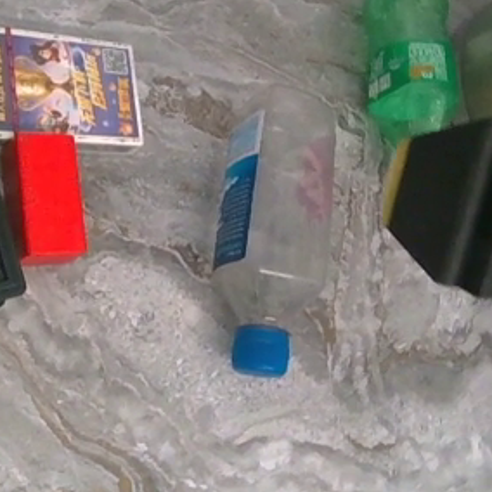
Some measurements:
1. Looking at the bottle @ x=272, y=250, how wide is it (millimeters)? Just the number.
60
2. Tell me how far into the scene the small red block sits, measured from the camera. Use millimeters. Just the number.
322
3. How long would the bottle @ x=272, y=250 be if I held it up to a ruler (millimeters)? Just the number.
165
